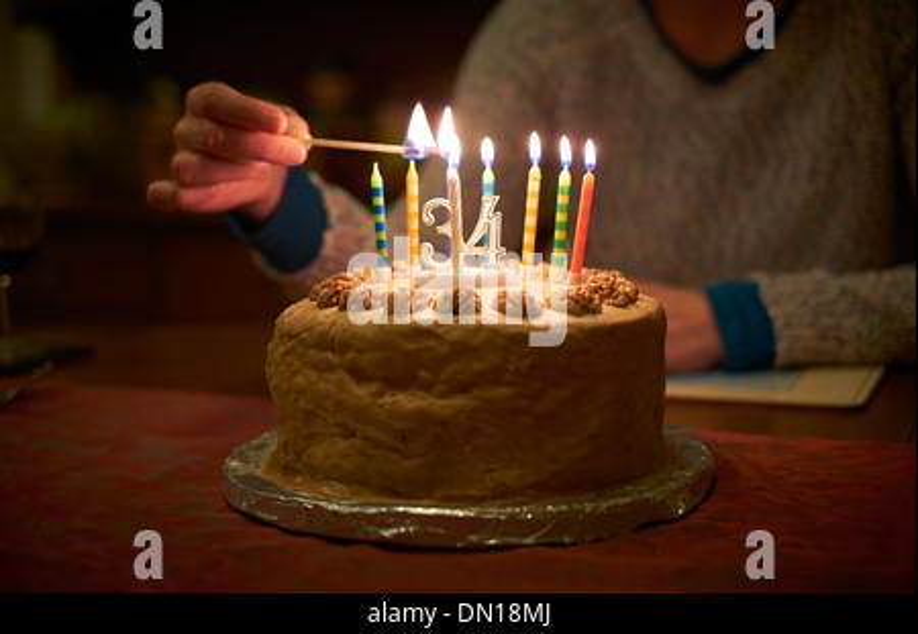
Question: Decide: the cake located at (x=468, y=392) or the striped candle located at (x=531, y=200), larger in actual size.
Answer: The cake.

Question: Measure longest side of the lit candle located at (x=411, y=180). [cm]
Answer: 9 cm.

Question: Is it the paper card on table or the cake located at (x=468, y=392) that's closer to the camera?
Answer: The cake.

